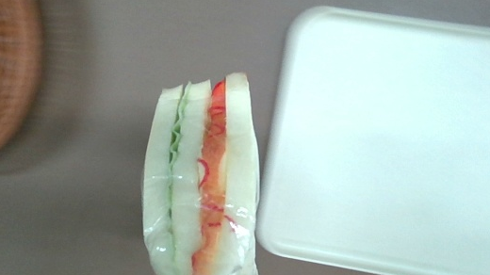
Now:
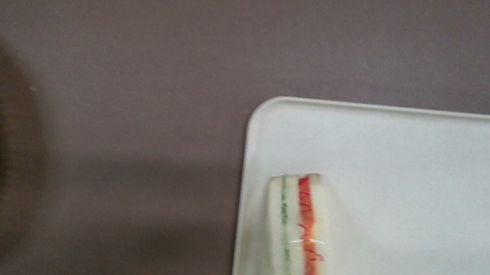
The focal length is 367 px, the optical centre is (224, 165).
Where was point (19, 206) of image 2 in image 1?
[66, 108]
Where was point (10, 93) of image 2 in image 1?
out of view
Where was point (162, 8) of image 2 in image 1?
out of view
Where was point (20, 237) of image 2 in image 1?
[66, 138]
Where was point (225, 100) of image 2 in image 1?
[271, 10]
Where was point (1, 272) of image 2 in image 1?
[47, 171]
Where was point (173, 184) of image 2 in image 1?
hidden
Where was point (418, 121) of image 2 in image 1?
[456, 38]
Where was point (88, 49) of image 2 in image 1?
out of view
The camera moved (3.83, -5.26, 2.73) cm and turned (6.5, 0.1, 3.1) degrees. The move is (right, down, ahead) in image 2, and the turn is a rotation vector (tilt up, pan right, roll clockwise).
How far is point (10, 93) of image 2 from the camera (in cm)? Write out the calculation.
Same point in image 1: out of view, so can't triangulate
Depth by eye ~ 37.9 cm
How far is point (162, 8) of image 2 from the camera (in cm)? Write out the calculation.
Same point in image 1: out of view, so can't triangulate
Depth by eye ~ 35.2 cm
